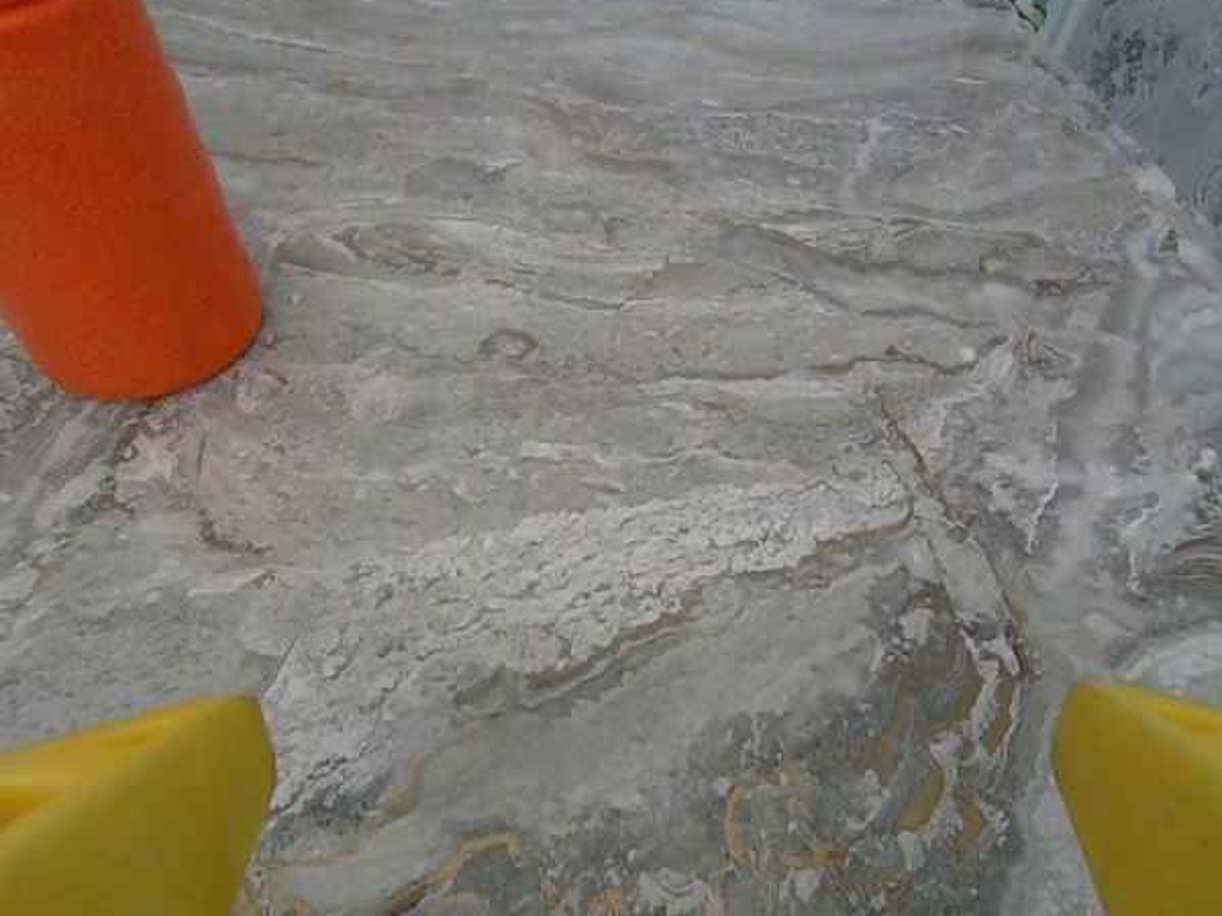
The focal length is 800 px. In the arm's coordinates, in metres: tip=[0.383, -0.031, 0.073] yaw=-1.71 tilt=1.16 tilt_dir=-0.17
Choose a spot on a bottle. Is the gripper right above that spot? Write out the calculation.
Bottle: pixel (129, 282)
Where the gripper would land: (646, 852)
Offset right in the image: about -0.110 m
Offset up in the image: about 0.101 m
Image right, in the arm's axes = (cos(yaw), sin(yaw)) = (cos(-1.71), sin(-1.71)) = (-0.139, -0.990)
Image up, in the arm's axes = (-sin(yaw), cos(yaw)) = (0.990, -0.139)
Move = offset right * image right + offset up * image up = -0.110 * (-0.139, -0.990) + 0.101 * (0.990, -0.139) = (0.115, 0.095) m
Goal = tip + move = (0.383, -0.031) + (0.115, 0.095) = (0.498, 0.064) m
Distance to move = sqrt(0.115^2 + 0.095^2) = 0.149 m
Lined up (within 0.02 m)? 0.149 >= 0.02, so no
